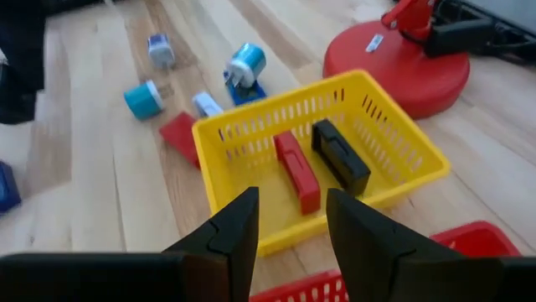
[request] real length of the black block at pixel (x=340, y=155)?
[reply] 0.067 meters.
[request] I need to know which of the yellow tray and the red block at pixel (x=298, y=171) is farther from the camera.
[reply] The yellow tray.
